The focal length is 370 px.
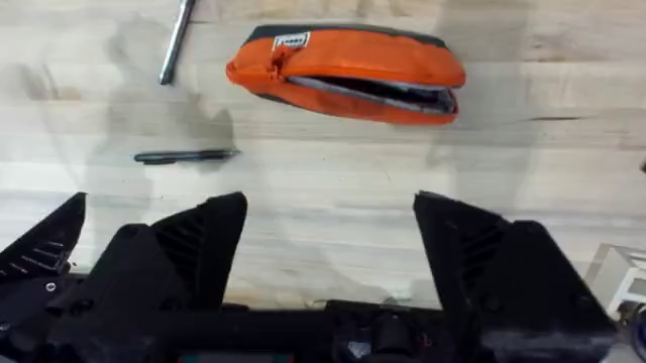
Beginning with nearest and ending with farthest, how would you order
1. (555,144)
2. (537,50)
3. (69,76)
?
1. (537,50)
2. (555,144)
3. (69,76)

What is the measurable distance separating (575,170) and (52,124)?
0.658 m

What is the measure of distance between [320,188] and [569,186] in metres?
0.289

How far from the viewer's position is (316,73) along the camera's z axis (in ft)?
1.028

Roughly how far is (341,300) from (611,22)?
1.489 ft

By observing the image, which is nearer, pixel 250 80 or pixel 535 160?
pixel 250 80

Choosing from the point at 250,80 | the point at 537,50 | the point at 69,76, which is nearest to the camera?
the point at 250,80

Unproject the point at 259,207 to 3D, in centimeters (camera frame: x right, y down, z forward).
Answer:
(-9.1, 4.2, 49.9)

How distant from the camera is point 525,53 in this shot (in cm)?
37.1

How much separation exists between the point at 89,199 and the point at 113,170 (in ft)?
0.237

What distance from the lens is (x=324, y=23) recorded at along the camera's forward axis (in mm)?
391

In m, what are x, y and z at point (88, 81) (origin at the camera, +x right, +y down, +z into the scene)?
(-0.302, -0.120, 0.465)

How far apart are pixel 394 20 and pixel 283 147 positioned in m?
0.192

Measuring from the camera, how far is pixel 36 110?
49.6 centimetres

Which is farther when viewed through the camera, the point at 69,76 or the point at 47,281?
the point at 69,76

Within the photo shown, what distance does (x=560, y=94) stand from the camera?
0.380 meters

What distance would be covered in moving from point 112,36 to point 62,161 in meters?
0.209

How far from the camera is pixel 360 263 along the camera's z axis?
1.670 feet

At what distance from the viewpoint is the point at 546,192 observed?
425mm

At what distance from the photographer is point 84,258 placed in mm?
594

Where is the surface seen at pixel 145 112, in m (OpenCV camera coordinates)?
(-0.231, -0.081, 0.470)

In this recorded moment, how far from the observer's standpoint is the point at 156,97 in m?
0.459

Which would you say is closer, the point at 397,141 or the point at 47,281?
the point at 47,281
